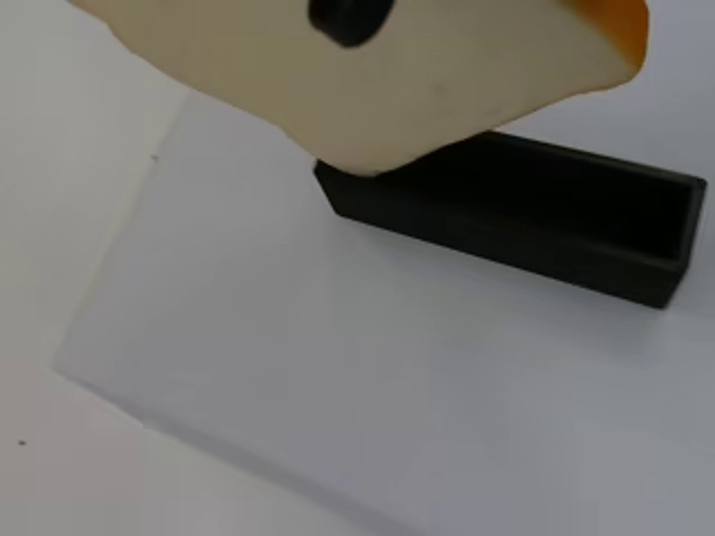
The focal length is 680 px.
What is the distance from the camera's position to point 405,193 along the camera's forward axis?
0.228 meters

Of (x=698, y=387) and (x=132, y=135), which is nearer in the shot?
(x=698, y=387)

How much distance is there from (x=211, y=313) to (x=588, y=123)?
0.154 meters

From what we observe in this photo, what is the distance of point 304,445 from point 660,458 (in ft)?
0.369

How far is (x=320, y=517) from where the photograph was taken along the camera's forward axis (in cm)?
31.6

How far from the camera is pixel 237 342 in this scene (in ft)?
0.816

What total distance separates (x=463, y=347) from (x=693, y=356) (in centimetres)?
7.3

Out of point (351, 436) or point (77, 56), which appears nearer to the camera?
point (351, 436)

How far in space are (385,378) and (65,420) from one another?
211 mm

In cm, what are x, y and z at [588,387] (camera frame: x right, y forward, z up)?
(7.4, 22.1, -3.9)

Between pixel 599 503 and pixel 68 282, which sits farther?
pixel 68 282

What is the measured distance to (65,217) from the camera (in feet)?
1.343

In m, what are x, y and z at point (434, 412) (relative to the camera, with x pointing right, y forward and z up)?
(0.025, 0.226, -0.048)

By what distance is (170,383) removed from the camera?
24.7cm

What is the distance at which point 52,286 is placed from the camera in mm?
393

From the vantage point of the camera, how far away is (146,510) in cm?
33.3

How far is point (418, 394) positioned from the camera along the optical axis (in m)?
0.229

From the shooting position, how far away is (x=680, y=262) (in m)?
0.202

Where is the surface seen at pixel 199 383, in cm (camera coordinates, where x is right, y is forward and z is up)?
(-5.8, 24.5, -4.2)

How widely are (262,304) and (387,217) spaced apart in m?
0.057

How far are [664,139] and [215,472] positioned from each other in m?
0.248
